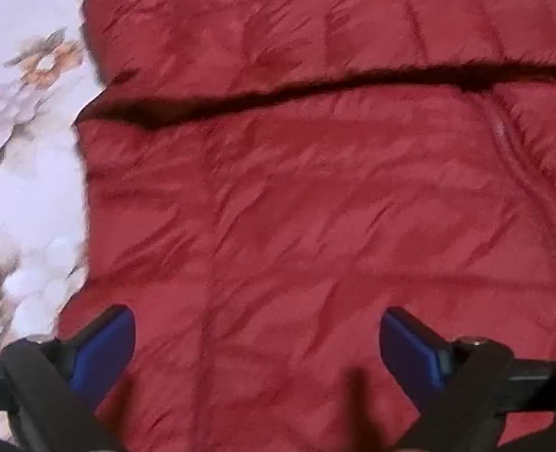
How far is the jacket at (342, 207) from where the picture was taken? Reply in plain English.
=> From where the picture was taken, the jacket at (342, 207) is about 22.2 centimeters away.
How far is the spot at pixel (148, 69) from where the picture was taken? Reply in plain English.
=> From where the picture was taken, the spot at pixel (148, 69) is about 29.3 centimeters away.
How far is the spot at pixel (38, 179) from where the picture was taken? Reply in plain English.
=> From where the picture was taken, the spot at pixel (38, 179) is about 27.0 centimeters away.
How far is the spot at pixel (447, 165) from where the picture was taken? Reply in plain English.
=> From where the picture was taken, the spot at pixel (447, 165) is about 23.1 centimeters away.
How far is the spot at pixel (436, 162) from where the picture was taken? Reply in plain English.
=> From where the picture was taken, the spot at pixel (436, 162) is about 23.4 centimeters away.
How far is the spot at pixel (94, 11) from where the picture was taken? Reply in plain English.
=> From where the picture was taken, the spot at pixel (94, 11) is about 33.5 centimeters away.
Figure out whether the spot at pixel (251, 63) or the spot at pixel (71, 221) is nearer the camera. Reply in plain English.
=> In the comparison between the spot at pixel (71, 221) and the spot at pixel (251, 63), the closer to the camera is the spot at pixel (71, 221).
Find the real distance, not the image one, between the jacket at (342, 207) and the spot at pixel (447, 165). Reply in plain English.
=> From the jacket at (342, 207) to the spot at pixel (447, 165) it is 5.5 centimeters.
